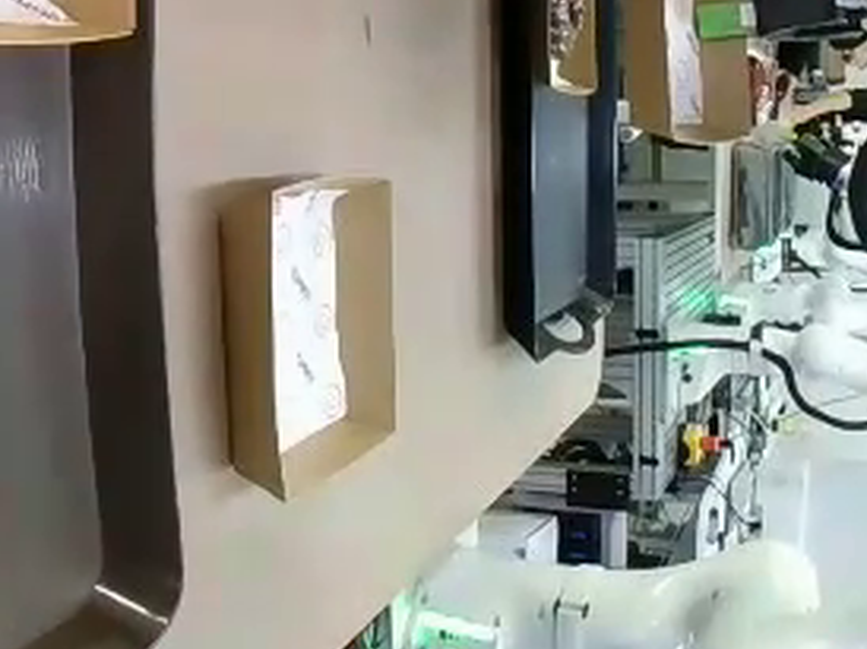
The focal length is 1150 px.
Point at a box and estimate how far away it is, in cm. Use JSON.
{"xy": [267, 422], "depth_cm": 50.8}
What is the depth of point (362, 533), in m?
0.668
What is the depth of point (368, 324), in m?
0.624
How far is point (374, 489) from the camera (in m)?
0.678
